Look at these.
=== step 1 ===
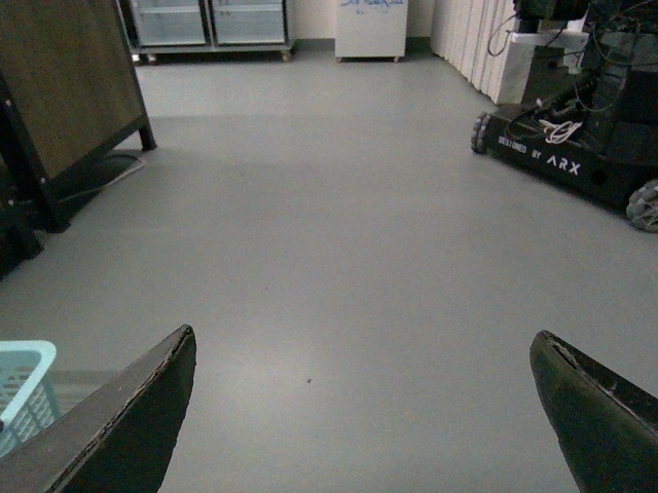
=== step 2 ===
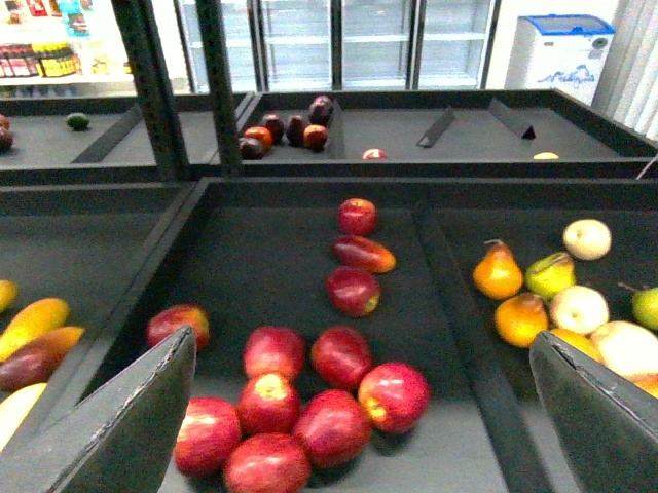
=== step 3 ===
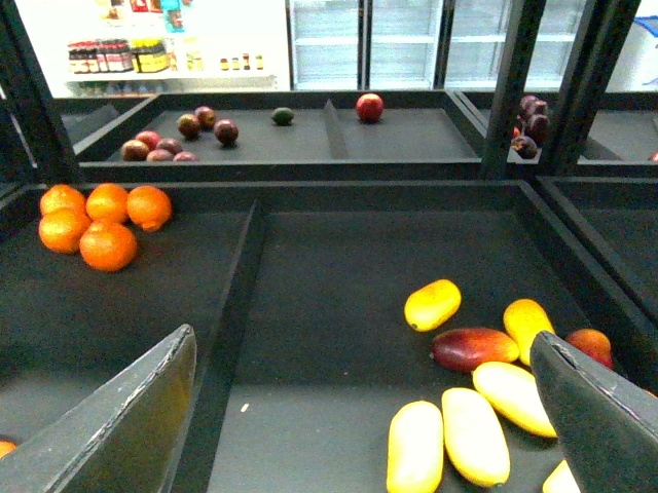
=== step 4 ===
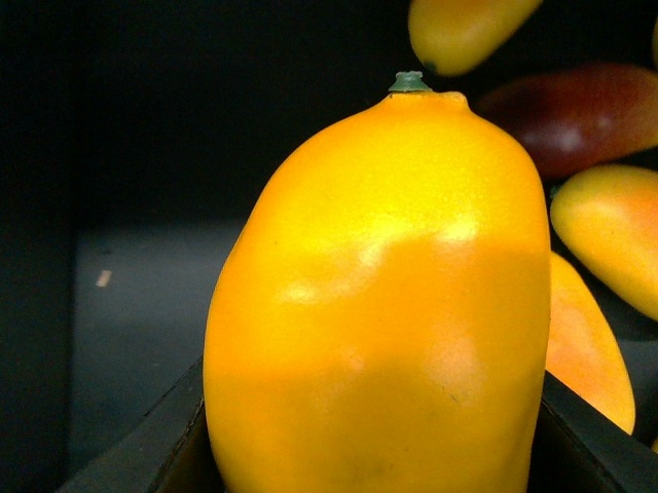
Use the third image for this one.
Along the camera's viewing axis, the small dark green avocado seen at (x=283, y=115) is 1.493 metres out.
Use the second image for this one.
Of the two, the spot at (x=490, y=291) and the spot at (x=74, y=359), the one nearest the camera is the spot at (x=74, y=359).
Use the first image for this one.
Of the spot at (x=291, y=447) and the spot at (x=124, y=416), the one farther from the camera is the spot at (x=291, y=447).
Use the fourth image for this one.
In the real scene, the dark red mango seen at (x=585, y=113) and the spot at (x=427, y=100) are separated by 0.228 metres, point to point.
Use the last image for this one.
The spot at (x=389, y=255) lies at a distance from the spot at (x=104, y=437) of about 0.303 metres.
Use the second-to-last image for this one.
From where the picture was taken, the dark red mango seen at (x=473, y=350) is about 0.557 metres away.
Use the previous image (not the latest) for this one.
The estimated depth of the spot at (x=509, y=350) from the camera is 0.560 metres.
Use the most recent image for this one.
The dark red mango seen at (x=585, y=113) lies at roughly 0.246 metres from the camera.
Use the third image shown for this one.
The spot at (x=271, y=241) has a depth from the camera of 0.869 metres.
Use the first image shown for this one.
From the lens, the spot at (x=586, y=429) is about 0.081 metres away.
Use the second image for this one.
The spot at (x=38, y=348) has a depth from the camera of 0.566 metres.
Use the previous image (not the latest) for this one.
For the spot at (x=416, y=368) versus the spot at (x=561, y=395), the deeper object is the spot at (x=416, y=368).
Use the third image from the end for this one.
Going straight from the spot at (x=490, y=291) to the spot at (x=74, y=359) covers 0.633 metres.
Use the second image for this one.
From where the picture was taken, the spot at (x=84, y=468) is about 0.061 metres away.
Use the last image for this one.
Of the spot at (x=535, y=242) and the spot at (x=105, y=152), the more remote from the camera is the spot at (x=105, y=152).
